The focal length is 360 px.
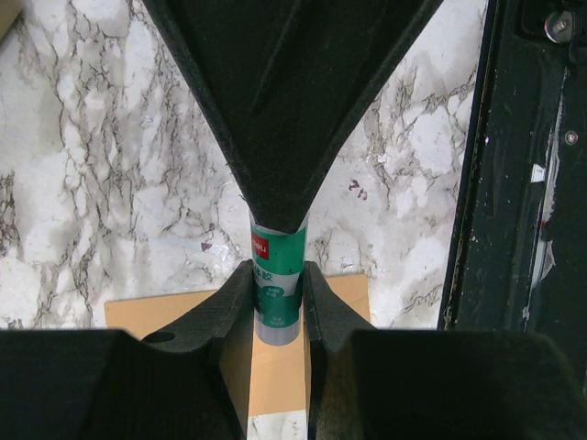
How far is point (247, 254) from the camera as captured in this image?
305mm

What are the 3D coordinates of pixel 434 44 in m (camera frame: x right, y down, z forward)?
(0.122, -0.159, 0.314)

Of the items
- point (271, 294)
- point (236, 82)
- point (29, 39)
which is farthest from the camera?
point (29, 39)

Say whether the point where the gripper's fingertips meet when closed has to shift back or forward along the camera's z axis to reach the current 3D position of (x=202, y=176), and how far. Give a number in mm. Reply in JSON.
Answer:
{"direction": "forward", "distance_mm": 154}

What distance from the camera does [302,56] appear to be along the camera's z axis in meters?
0.079

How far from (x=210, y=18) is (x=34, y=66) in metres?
0.314

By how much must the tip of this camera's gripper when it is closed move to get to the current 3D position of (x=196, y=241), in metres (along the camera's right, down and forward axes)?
(-0.077, -0.004, 0.154)

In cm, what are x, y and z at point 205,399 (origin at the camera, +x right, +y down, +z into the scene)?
(-1.6, 3.1, 6.4)

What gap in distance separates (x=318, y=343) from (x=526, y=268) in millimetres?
315

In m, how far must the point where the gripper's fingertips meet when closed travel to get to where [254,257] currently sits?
0.024

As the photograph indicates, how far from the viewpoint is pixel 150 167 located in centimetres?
30.1

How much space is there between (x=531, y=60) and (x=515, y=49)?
0.058ft

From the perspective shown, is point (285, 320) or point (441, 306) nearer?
point (285, 320)

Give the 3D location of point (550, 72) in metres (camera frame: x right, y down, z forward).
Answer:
(0.227, -0.136, 0.318)

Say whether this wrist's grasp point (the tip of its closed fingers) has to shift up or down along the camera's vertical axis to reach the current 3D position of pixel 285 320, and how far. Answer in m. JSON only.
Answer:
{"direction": "down", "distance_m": 0.018}

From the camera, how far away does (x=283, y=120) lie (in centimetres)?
8.7

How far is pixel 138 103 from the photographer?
30.0 centimetres

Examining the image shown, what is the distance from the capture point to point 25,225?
0.295 meters

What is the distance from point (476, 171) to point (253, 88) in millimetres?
290

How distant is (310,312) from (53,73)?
323 millimetres

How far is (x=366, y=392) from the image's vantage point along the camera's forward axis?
4.0cm

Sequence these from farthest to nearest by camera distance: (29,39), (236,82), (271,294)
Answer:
(29,39)
(271,294)
(236,82)

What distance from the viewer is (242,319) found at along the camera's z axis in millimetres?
106

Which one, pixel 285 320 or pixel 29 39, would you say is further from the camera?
pixel 29 39

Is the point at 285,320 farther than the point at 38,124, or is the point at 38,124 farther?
the point at 38,124

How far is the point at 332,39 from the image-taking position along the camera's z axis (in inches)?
3.09
